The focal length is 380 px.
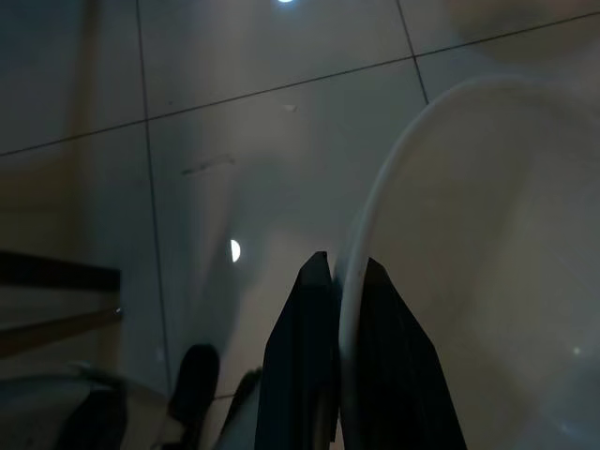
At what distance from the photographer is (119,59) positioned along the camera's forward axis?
2.911 ft

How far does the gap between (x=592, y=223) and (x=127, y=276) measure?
77.0cm

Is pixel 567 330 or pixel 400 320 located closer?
pixel 400 320

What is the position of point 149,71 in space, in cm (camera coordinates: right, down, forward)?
(-34.5, -34.2, 86.9)

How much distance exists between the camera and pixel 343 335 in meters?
0.071

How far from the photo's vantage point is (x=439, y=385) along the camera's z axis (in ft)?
0.214

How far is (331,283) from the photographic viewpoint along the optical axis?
0.081 meters

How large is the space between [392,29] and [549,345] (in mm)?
803

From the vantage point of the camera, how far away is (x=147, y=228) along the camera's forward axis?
772 mm

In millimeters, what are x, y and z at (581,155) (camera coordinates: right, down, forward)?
(101, -23, 134)

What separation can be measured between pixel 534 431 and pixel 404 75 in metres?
0.743

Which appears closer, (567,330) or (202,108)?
(567,330)

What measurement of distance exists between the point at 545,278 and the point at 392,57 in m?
0.740

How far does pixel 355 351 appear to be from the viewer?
7.0 centimetres

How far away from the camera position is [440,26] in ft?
2.608

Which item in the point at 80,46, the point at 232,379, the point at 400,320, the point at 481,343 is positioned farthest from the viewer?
the point at 80,46

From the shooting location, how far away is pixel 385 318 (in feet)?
0.239
